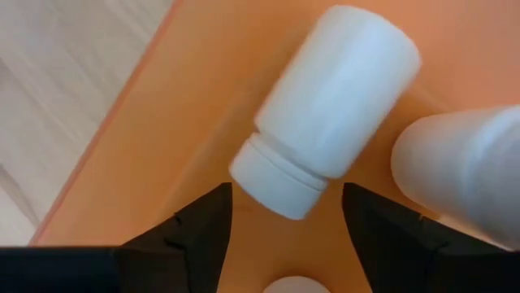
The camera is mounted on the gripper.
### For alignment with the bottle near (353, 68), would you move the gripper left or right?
I'm going with right.

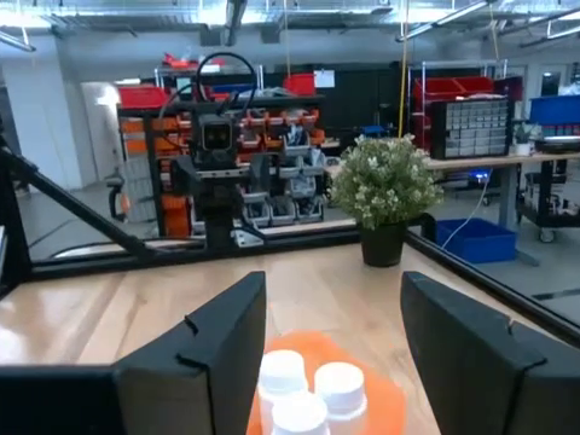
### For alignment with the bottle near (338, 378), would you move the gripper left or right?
I'm going with right.

